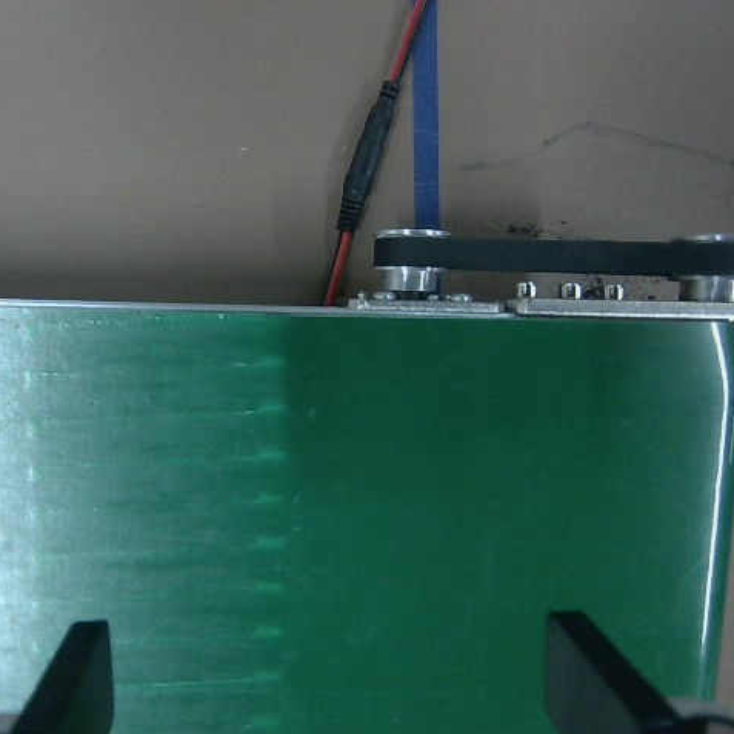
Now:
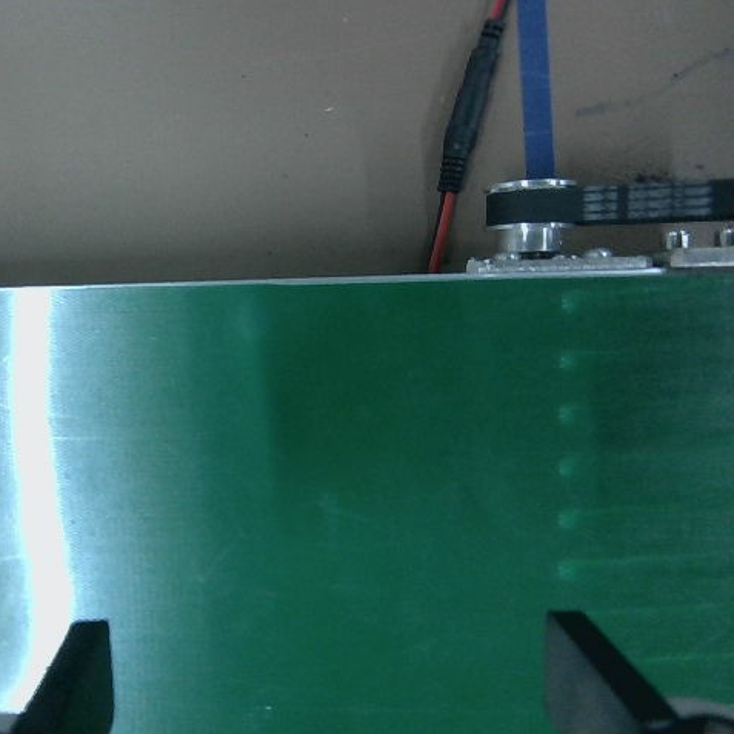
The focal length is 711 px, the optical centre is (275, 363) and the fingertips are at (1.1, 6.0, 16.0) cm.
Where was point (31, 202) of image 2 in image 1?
out of view
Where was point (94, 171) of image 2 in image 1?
[20, 190]
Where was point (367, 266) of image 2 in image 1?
[271, 293]
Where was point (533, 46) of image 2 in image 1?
[425, 107]
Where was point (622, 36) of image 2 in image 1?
[502, 104]
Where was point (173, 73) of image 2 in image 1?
[99, 104]
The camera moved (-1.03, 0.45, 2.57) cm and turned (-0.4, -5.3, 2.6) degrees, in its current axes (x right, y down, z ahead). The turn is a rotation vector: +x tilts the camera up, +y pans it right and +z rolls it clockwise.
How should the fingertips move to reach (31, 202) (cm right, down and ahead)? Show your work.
Same point in image 1: out of view, so can't triangulate
Estimated depth ≈ 26.9 cm
Right of the camera = (x - centre x) × depth / focal length = (31 - 275) × 26.9 / 711 = -9.2 cm
Down from the camera = (y - centre y) × depth / focal length = (202 - 363) × 26.9 / 711 = -6.1 cm
From the fingertips = (right, down, depth) - fingertips = (-9.2, -6.1, 26.9) - (1.1, 6.0, 16.0) = (-10.3, -12.1, 10.9) cm
Between the fingers? no
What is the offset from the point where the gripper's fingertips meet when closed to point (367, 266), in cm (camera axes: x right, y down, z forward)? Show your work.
Same point in image 1: (271, 293)
Lens distortion: small
Corrected for the turn = (271, 293) rotated by (0.4, 5.3, -2.6) degrees = (334, 286)
Disparity in x = 334 - 367 = -33 px
Pixels from centre = 334 - 275 = 59 px
Depth = (focal length × move right - pixels from centre × move ahead) / disparity = (711 × (-1.03) - 59 × 2.57) / (-33) = (-732.33 - 151.63) / (-33) = -883.96 / (-33) = 26.8 cm
Right of the camera = (x - centre x) × depth / focal length = (367 - 275) × 26.8 / 711 = 3.5 cm
Down from the camera = (y - centre y) × depth / focal length = (266 - 363) × 26.8 / 711 = -3.7 cm
From the fingertips = (right, down, depth) - fingertips = (3.5, -3.7, 26.8) - (1.1, 6.0, 16.0) = (2.4, -9.7, 10.8) cm
Between the fingers? no
